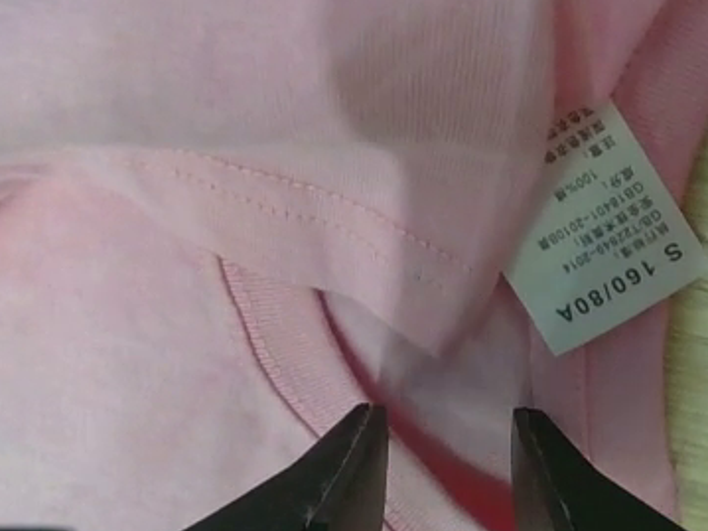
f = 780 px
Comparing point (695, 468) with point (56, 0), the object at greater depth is point (695, 468).
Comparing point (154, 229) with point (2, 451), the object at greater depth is point (2, 451).
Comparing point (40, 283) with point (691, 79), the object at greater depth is point (40, 283).
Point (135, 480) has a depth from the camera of 19.0 cm.
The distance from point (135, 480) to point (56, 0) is 12.3 cm.
